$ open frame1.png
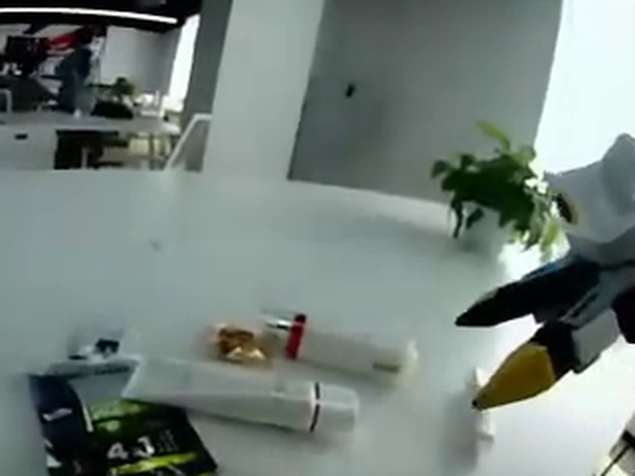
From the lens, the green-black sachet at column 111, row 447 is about 23.8 cm away.
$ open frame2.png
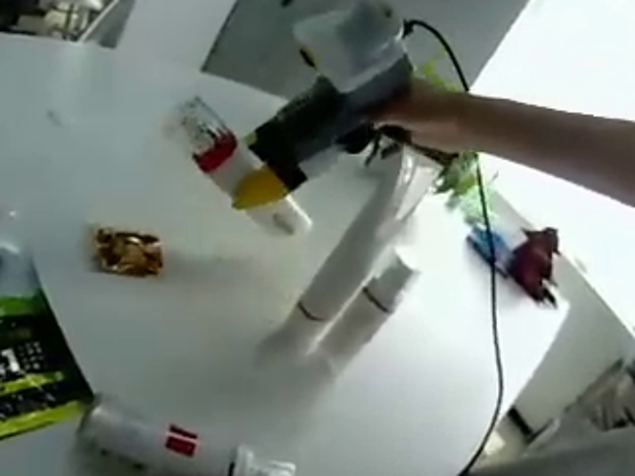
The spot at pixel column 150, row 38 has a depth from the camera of 254.6 cm.
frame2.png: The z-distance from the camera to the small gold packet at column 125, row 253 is 32.6 cm.
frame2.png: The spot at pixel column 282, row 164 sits 33.3 cm from the camera.
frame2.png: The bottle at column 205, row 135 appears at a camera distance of 32.1 cm.
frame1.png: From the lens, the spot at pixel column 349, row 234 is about 93.8 cm away.
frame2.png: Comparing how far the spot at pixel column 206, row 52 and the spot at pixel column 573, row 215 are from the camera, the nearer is the spot at pixel column 573, row 215.
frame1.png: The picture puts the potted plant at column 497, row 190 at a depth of 105.4 cm.
